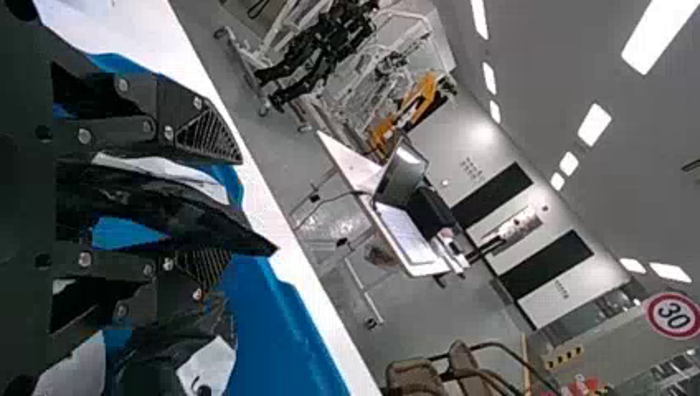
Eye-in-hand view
Which is farther out, the point at (613, 345) or the point at (525, 289)? Answer: The point at (525, 289)
Compute the depth of the point at (659, 311) in camera coordinates. Answer: 371 centimeters
i need the depth for the point at (494, 131) Answer: 728 centimeters
What is the distance between the camera and the point at (558, 375)? Answer: 669 centimeters
Given the point at (491, 182) and the point at (387, 299), return the one closer to the camera. Answer: The point at (387, 299)
